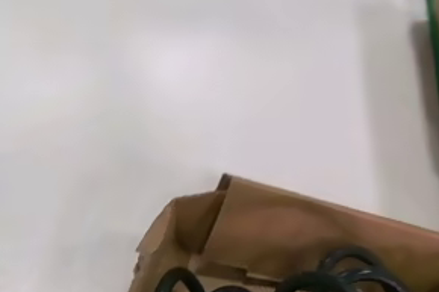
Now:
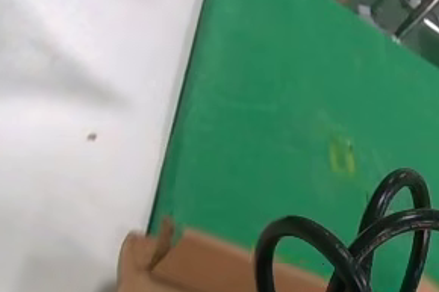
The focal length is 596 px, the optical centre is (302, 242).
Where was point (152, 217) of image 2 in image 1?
out of view
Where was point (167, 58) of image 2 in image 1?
out of view
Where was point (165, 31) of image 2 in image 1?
out of view
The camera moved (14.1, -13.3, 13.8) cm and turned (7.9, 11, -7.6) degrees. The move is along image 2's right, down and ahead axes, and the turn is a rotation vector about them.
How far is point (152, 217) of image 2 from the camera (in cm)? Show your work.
In image 1: out of view, so can't triangulate
Estimated depth ≈ 43.9 cm
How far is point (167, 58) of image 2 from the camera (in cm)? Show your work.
In image 1: out of view, so can't triangulate
Estimated depth ≈ 53.9 cm
